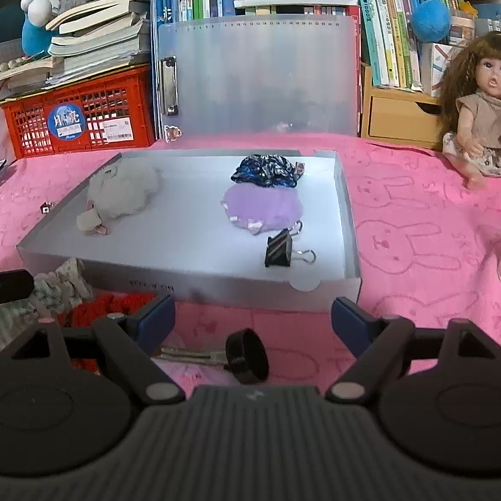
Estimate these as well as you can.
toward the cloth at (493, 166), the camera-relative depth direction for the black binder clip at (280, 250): farther
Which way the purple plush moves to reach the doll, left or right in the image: right.
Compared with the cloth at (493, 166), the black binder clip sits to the left in the photo.
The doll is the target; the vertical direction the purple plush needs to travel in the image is up.
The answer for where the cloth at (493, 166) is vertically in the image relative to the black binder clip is up.
